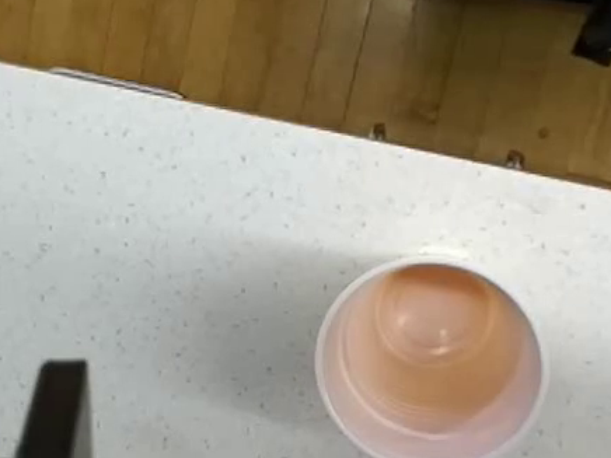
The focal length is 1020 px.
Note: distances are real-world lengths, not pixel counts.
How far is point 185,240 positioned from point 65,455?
431mm

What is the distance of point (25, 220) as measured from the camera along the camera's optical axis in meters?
0.57

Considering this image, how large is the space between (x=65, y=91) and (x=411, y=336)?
0.23 m

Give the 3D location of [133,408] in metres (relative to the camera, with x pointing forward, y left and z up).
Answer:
(0.570, 0.098, -0.102)

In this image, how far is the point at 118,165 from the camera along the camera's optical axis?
55.6 cm

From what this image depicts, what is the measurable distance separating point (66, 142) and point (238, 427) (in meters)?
0.18

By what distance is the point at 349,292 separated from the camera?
0.42 meters

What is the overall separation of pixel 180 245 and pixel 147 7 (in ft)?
3.08

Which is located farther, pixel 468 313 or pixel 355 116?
pixel 355 116

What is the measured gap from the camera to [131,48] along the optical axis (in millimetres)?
1436

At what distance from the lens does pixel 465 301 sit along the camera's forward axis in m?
0.53

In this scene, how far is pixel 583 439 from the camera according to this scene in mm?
538

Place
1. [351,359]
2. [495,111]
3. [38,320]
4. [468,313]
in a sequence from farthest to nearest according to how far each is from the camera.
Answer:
1. [495,111]
2. [38,320]
3. [468,313]
4. [351,359]

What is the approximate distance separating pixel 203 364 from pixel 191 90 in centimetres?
91.7

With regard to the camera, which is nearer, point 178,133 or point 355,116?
point 178,133

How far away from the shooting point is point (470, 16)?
4.493ft

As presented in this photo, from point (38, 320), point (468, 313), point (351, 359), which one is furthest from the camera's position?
point (38, 320)

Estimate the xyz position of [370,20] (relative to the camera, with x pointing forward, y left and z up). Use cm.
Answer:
(138.7, -8.2, 27.4)

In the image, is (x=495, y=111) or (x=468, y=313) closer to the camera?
(x=468, y=313)

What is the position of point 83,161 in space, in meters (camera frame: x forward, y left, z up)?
(0.558, 0.123, 0.037)

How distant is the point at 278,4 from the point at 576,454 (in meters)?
0.97

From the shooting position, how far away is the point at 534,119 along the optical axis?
1.38 metres

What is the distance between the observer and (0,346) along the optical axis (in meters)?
0.58
